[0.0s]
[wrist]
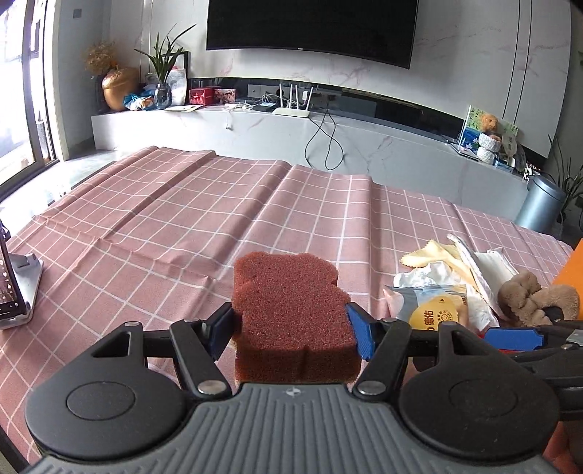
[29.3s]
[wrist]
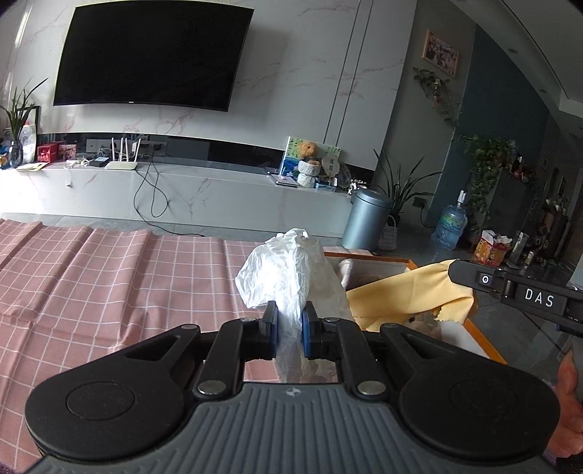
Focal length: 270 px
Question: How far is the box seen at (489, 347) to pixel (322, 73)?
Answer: Just about 68.2 inches.

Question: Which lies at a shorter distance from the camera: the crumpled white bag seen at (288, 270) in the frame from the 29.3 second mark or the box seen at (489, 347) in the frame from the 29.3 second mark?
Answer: The nearer one is the crumpled white bag.

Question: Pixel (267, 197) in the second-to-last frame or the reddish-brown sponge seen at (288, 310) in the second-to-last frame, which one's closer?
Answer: The reddish-brown sponge seen at (288, 310) in the second-to-last frame is nearer the lens.

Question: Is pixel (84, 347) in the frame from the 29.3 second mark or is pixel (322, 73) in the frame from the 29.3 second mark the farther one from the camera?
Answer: Pixel (322, 73) in the frame from the 29.3 second mark is further away.

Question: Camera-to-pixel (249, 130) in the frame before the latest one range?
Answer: It's about 55.3 inches away.

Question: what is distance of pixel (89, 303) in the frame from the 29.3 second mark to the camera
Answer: About 13.3 inches.

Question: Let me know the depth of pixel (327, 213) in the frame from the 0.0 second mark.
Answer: Maybe 15.4 inches.

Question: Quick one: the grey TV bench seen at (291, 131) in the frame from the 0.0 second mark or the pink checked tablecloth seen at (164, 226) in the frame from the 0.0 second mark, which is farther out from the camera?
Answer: I think the grey TV bench.

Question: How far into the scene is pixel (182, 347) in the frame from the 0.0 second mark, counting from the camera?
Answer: I'd estimate 3.0 inches.

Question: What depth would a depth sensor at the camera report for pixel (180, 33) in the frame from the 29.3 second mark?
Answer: Looks like 42.2 inches.

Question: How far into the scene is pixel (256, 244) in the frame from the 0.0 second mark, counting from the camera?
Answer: The depth is 12.6 inches.

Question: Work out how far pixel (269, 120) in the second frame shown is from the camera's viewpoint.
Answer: I'd estimate 62.2 inches.

